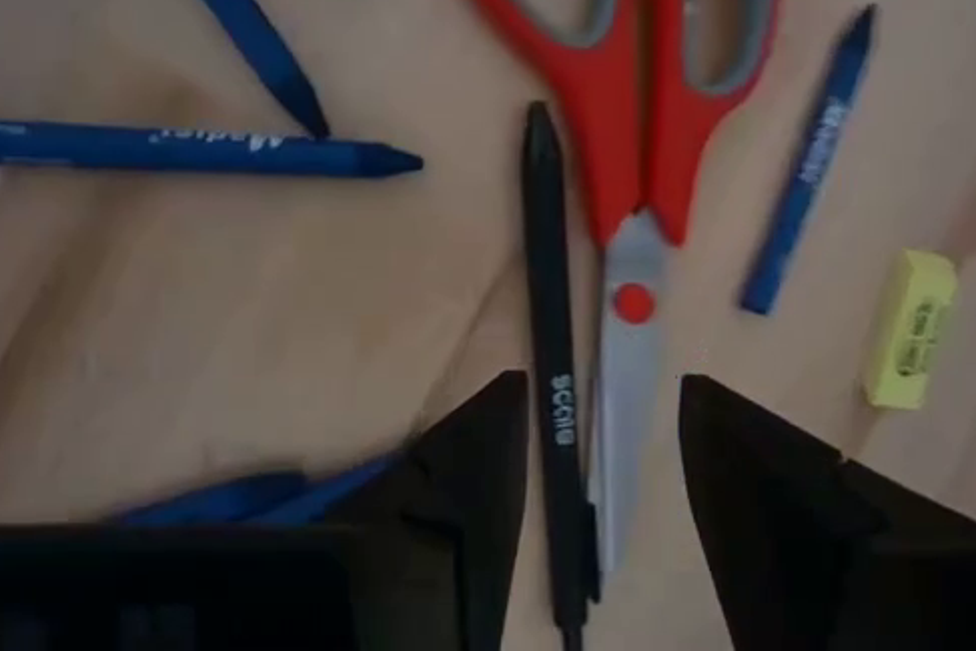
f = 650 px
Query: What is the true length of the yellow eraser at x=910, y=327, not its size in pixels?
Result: 52 millimeters
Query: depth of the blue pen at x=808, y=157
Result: 177 millimeters
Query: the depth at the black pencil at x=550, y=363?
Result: 160 millimeters
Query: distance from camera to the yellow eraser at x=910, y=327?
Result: 205 millimeters
